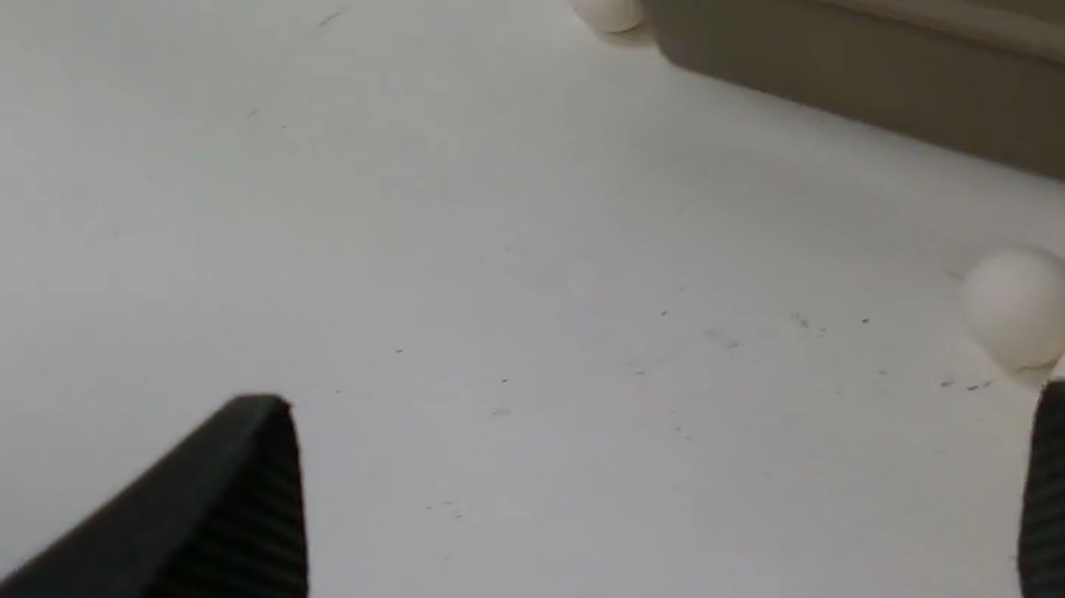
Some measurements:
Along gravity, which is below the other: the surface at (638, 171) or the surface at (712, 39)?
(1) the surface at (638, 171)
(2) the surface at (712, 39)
(1)
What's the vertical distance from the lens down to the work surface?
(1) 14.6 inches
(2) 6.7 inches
(1)
